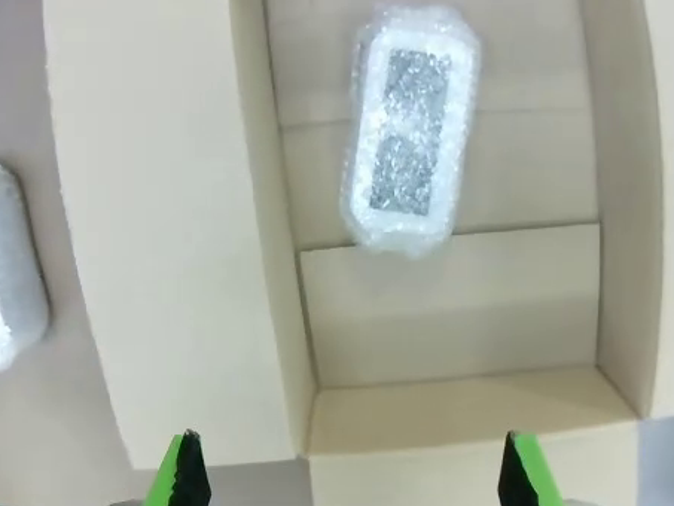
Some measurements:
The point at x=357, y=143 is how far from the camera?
35.5 centimeters

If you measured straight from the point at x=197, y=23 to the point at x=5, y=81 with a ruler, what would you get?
25.6 centimeters

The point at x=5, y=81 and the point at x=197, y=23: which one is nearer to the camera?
the point at x=197, y=23

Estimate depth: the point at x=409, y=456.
35.4 centimeters

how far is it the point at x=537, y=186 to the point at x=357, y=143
15.4 centimeters

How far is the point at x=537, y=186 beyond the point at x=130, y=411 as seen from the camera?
6.7 centimeters

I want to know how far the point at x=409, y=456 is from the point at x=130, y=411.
19.6 centimeters

